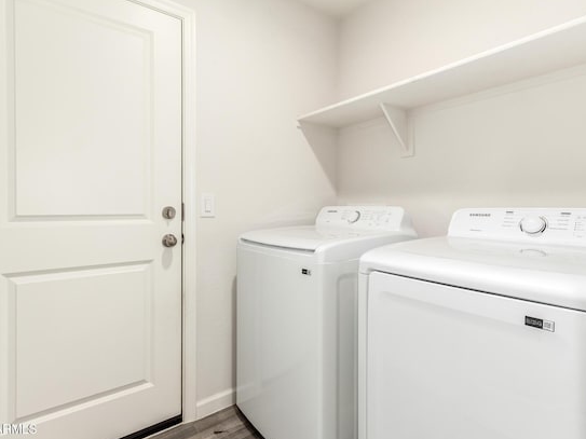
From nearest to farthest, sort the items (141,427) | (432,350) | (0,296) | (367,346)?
(432,350) → (367,346) → (0,296) → (141,427)

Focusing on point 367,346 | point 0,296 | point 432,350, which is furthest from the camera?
point 0,296

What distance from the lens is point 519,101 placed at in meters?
1.34

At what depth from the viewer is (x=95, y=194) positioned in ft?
4.59

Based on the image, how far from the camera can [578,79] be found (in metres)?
1.19

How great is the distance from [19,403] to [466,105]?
2301 millimetres

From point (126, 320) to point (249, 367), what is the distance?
1.99 ft

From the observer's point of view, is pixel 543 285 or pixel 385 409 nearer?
pixel 543 285

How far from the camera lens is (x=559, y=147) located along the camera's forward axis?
49.0 inches

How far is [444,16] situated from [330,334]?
1666 millimetres

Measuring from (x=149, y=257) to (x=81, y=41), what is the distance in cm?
95

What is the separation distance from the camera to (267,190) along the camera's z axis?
187 cm

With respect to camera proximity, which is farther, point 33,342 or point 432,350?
point 33,342

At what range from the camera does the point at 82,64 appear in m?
1.35

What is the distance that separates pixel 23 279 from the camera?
127 centimetres

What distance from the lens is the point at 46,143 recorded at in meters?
1.30

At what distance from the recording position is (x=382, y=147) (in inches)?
75.6

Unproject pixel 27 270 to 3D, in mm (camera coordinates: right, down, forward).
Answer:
(-1019, 195, 1266)

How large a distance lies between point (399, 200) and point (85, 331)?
167cm

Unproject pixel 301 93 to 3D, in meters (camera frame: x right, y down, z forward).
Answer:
(0.06, -0.81, 2.03)

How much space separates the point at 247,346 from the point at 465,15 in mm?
1943

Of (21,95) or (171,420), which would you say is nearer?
(21,95)

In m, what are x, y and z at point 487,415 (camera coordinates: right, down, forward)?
(0.45, 0.45, 0.72)
